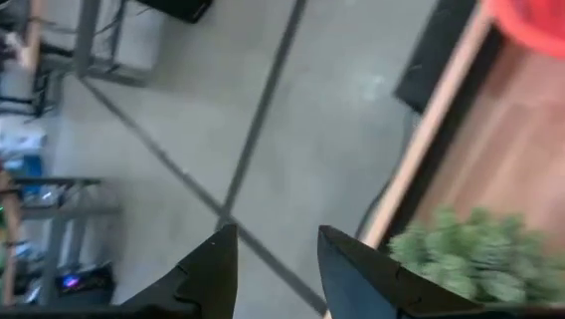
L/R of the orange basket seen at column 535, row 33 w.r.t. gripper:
right
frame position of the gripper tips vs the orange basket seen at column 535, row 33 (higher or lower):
lower
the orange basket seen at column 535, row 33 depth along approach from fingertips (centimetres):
15
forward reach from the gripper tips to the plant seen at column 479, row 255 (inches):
5
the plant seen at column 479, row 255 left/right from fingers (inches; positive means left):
-7
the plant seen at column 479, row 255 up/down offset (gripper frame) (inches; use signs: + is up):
-3
